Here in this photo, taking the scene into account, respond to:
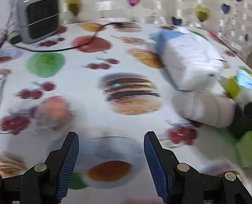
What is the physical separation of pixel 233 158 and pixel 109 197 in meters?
0.19

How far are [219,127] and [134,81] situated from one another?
0.16 metres

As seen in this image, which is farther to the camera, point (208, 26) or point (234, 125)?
point (208, 26)

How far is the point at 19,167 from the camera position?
0.506 ft

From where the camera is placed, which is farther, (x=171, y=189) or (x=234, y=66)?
(x=234, y=66)

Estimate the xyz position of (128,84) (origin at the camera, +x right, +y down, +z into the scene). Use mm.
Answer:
(5, -30, 279)

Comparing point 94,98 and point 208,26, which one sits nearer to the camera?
point 94,98

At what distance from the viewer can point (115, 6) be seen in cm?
45.7

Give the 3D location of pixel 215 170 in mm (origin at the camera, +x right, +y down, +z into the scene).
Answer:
(123, 94, 187)

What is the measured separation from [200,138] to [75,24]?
45.4 cm

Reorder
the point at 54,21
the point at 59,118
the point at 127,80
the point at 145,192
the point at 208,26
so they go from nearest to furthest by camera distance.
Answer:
the point at 145,192, the point at 59,118, the point at 127,80, the point at 54,21, the point at 208,26

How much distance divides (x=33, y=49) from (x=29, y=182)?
35.1 cm

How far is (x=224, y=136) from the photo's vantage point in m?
0.23

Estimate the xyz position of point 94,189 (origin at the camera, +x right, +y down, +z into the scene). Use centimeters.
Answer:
(-3.1, 9.5, 15.7)

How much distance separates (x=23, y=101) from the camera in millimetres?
221

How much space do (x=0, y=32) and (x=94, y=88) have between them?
0.44m

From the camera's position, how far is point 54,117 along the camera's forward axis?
208mm

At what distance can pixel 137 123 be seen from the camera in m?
0.23

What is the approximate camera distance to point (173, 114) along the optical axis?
24.7 cm

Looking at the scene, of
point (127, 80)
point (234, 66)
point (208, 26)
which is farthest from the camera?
point (208, 26)

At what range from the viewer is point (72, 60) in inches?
12.20

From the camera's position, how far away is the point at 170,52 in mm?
290

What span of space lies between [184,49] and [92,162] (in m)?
0.23
